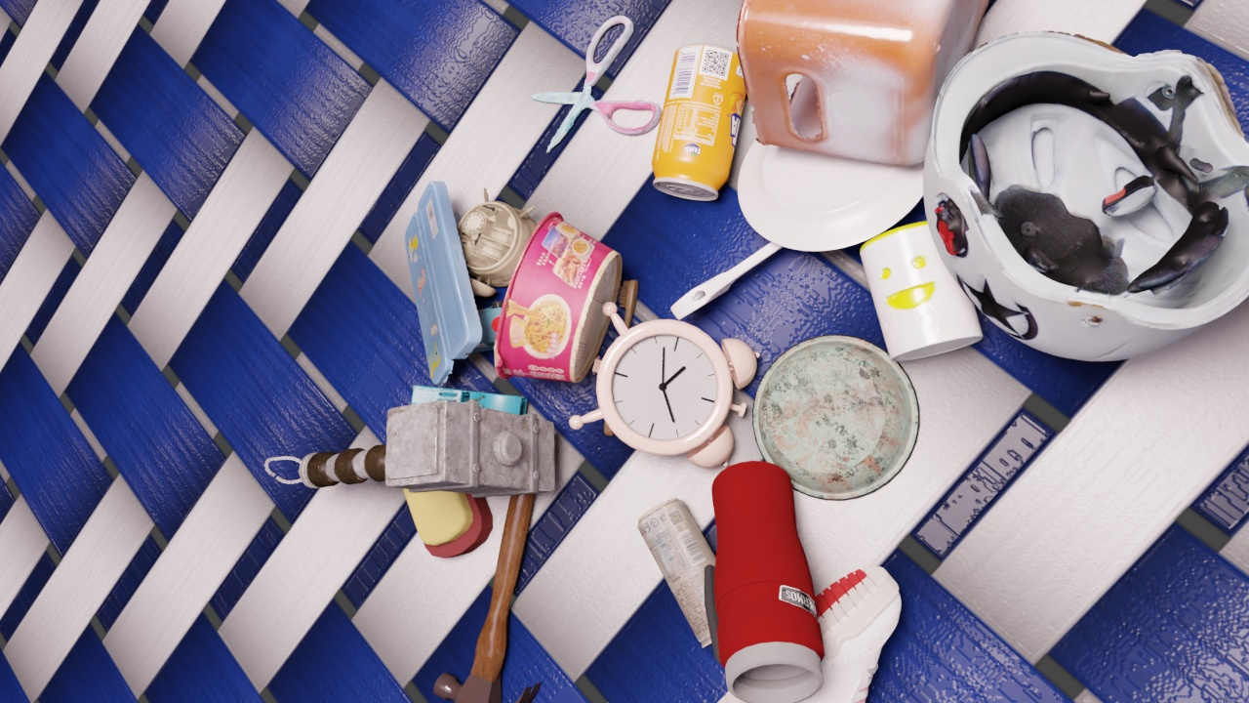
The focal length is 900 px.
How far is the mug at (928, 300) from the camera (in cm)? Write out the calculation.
Edges: (901, 225), (939, 354)
Physical size ≈ 11.9 cm
Size in the image = sqrt((939 - 901)^2 + (354 - 225)^2) = 134 px
Depth = focal length * physical size / size in the image = 900 * 11.9 / 134 = 79.9 cm
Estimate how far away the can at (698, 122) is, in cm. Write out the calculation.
Edges: (716, 46), (683, 198)
Physical size ≈ 15.7 cm
Size in the image = sqrt((716 - 683)^2 + (198 - 46)^2) = 156 px
Depth = focal length * physical size / size in the image = 900 * 15.7 / 156 = 90.6 cm
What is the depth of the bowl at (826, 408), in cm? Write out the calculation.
Edges: (753, 417), (920, 417)
Physical size ≈ 15.6 cm
Size in the image = 920 - 753 = 167 px
Depth = focal length * physical size / size in the image = 900 * 15.6 / 167 = 84.1 cm
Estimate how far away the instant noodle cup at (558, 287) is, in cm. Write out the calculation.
Edges: (561, 215), (502, 378)
Physical size ≈ 17.5 cm
Size in the image = sqrt((561 - 502)^2 + (378 - 215)^2) = 173 px
Depth = focal length * physical size / size in the image = 900 * 17.5 / 173 = 91.0 cm
